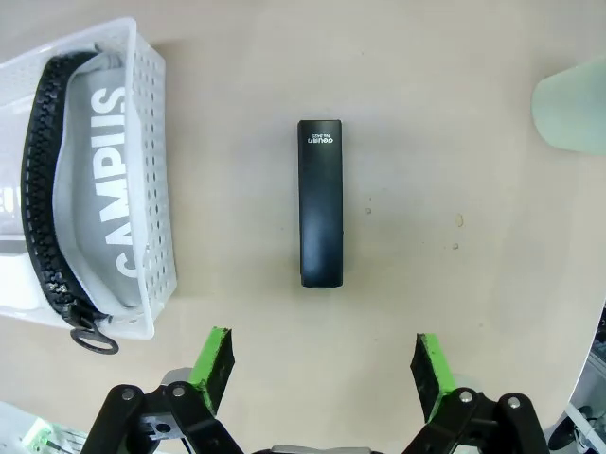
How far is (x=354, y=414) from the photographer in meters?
0.306

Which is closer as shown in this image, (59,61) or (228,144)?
(59,61)

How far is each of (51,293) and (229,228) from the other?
0.473 ft

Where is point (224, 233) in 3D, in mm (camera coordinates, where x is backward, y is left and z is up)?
(-268, 63, 1)

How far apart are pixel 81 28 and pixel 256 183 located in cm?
23.0

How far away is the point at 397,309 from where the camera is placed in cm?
27.9

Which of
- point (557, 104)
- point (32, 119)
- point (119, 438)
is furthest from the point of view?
point (557, 104)

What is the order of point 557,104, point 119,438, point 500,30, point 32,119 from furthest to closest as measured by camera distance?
1. point 500,30
2. point 557,104
3. point 32,119
4. point 119,438

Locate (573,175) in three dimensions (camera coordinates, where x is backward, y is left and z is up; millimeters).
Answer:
(-246, -251, 55)

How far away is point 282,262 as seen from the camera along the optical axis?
0.893 feet

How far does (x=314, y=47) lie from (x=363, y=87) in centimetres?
4.8

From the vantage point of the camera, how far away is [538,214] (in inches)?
10.07

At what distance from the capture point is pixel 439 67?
0.765 feet

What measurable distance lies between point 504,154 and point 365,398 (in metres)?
0.255

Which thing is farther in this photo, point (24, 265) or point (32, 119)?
point (24, 265)

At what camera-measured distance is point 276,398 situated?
0.304 m

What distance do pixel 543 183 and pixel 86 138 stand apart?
0.370 meters

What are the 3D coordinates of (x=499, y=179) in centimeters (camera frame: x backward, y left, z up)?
(-25.1, -16.3, 4.6)

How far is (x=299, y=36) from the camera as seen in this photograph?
0.232 metres

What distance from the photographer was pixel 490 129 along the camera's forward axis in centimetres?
24.2

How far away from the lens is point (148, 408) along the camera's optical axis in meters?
0.091

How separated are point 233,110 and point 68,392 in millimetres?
383

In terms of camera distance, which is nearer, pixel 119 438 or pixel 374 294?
pixel 119 438
